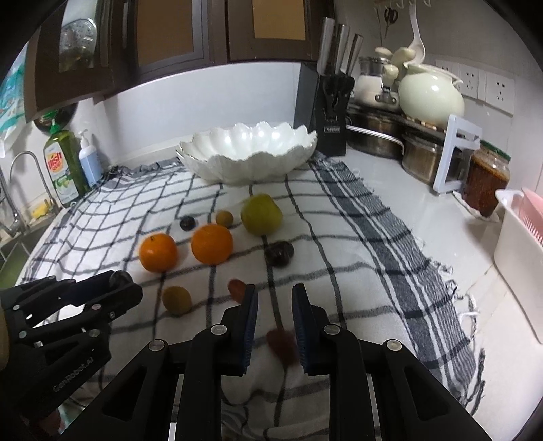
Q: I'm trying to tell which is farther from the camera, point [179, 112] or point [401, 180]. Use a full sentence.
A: Measured from the camera, the farther of point [179, 112] and point [401, 180] is point [179, 112].
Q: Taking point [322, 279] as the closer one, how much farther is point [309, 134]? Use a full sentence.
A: Compared with point [322, 279], point [309, 134] is farther from the lens by 20.6 centimetres.
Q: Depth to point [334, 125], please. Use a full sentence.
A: In this image, the depth of point [334, 125] is roughly 42.0 centimetres.
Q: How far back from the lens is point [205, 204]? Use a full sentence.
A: As far as I can tell, point [205, 204] is 31.2 centimetres from the camera.
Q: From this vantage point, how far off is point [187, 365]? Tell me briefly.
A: Looking through the camera, point [187, 365] is about 5.6 centimetres away.
